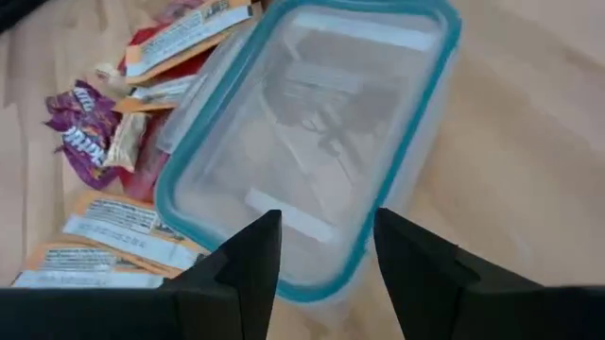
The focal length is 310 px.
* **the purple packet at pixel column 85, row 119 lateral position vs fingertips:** Left 20 cm.
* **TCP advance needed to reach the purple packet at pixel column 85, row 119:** 18 cm.
